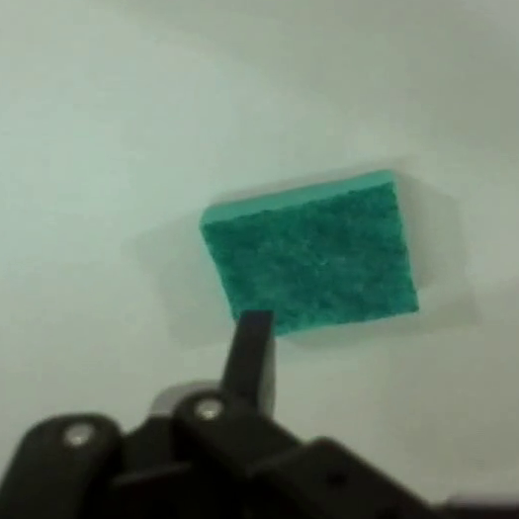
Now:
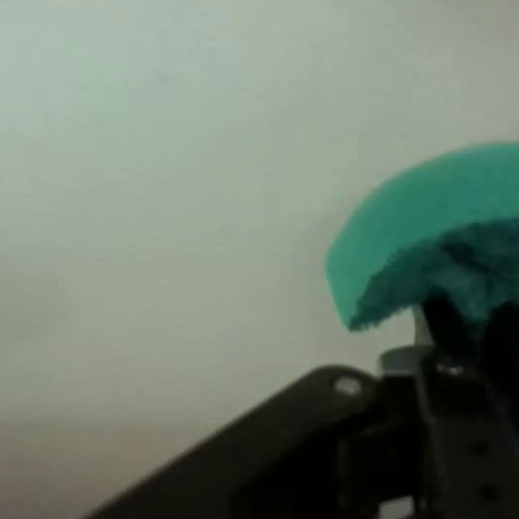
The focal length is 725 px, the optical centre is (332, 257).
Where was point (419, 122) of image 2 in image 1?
[484, 258]
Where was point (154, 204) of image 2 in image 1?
hidden
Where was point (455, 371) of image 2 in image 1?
on the gripper
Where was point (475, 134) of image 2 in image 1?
out of view
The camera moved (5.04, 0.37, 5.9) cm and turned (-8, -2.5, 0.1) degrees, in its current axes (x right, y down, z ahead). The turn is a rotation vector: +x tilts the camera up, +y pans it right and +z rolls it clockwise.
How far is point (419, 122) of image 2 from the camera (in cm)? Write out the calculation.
In image 1: (484, 258)
Lens distortion: small
Corrected for the turn = (484, 258) rotated by (8, 2.5, -0.1) degrees = (519, 155)
Disparity in x = 519 - 419 = 100 px
Pixels from centre = 519 - 332 = 187 px
Depth = (focal length × move right - pixels from centre × move ahead) / disparity = (725 × 5.04 - 187 × 5.9) / 100 = (3654 - 1103.3) / 100 = 2550.7 / 100 = 25.5 cm
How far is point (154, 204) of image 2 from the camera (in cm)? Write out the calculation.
In image 1: hidden, so can't triangulate
Depth ≈ 27.7 cm
